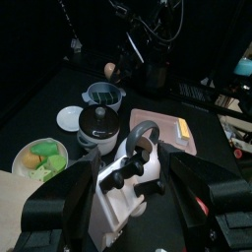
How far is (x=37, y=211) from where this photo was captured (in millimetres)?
59

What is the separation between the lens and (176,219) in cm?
39.4

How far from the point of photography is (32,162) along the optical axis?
0.382 m

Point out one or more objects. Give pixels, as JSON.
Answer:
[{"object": "egg", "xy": [111, 71]}, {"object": "bowl", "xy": [102, 96]}, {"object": "pink tray", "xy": [162, 133]}]

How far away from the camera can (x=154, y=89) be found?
72.7 centimetres

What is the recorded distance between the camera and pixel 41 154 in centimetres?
39.1

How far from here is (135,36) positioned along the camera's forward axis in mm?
506

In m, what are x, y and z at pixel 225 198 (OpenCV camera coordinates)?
(0.037, 0.020, 0.057)

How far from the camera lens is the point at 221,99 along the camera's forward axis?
84.8 cm

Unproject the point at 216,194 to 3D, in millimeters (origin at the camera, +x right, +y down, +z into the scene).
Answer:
(34, 19, 58)

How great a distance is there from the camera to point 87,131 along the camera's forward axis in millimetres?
419
